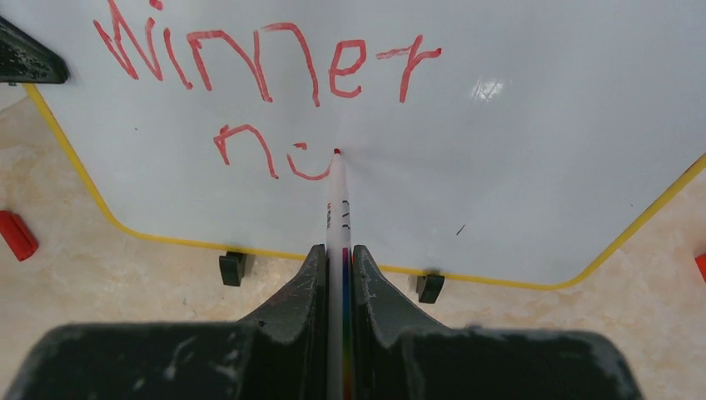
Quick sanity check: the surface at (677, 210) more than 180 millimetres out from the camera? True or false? true
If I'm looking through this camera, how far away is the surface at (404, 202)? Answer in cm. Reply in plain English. In camera coordinates, the surface at (404, 202) has a depth of 21.9 centimetres.
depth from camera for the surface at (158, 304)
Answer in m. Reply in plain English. The camera is separated from the surface at (158, 304) by 0.291 metres.
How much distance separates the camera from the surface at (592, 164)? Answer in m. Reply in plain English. The surface at (592, 164) is at a depth of 0.187 metres.
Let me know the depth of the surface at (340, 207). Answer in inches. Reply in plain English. From the lens, the surface at (340, 207) is about 6.4 inches away.
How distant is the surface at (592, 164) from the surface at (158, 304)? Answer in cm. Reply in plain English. The segment joining the surface at (158, 304) and the surface at (592, 164) has a length of 32.0 centimetres.
